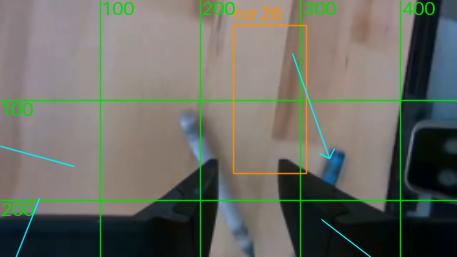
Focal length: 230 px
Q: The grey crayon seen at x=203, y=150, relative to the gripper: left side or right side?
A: My answer: left.
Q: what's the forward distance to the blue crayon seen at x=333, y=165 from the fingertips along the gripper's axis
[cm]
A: Still 2.8 cm.
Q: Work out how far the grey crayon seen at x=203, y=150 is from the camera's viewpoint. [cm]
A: 12.3 cm.
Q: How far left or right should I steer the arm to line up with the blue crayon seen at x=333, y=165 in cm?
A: 5.3 cm to the right.
